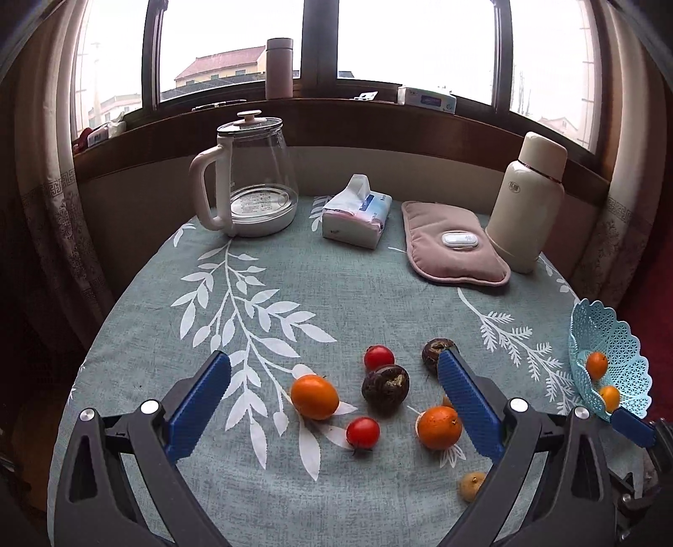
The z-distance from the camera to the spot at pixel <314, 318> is 11.5 in.
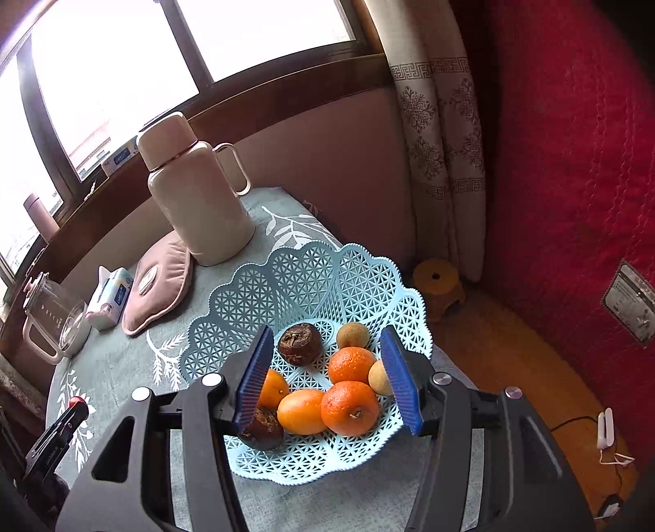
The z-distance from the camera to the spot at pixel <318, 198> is 28.6 in.
